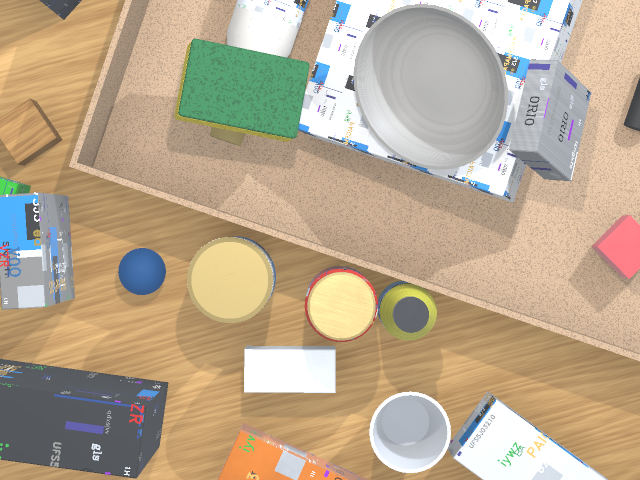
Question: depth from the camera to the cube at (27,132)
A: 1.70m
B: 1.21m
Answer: A

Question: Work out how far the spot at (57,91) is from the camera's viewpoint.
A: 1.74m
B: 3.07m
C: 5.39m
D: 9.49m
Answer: A

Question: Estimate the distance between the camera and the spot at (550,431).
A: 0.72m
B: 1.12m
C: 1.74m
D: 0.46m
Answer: C

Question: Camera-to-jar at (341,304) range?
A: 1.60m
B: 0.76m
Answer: A

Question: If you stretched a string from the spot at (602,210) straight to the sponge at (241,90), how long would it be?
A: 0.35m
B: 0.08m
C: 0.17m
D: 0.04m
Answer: A

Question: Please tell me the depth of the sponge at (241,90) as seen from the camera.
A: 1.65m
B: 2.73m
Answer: A

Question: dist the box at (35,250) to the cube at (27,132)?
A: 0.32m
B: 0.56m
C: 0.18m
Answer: C

